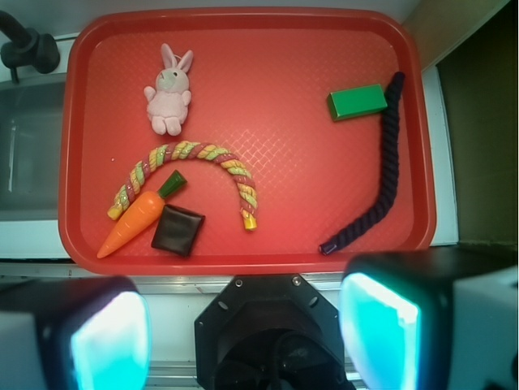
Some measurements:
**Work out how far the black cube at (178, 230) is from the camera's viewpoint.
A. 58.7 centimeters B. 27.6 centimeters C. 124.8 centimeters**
B

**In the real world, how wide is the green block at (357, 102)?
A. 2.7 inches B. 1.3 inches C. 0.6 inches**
B

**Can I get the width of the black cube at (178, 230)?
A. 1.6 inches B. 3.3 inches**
A

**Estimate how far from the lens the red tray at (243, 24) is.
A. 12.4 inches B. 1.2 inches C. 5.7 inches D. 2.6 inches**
A

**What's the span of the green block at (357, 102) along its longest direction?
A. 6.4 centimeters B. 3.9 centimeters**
A

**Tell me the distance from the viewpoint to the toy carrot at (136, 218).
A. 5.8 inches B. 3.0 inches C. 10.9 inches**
C

